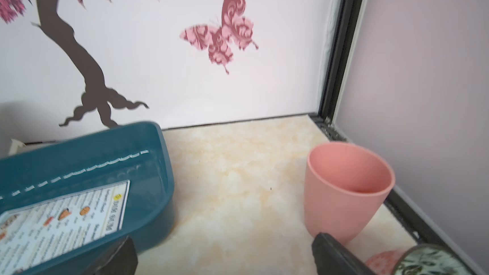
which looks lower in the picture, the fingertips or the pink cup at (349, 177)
the fingertips
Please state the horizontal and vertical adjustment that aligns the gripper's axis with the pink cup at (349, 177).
153 millimetres right / 58 millimetres down
